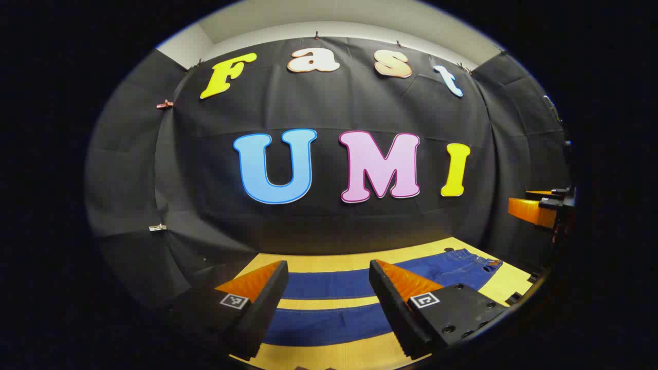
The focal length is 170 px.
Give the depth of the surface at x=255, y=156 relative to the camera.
0.563 m
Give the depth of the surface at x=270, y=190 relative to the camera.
0.577 m
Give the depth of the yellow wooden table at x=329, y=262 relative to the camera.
0.692 m
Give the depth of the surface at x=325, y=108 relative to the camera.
0.568 m
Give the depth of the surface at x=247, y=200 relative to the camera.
0.587 m
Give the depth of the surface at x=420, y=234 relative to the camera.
0.684 m
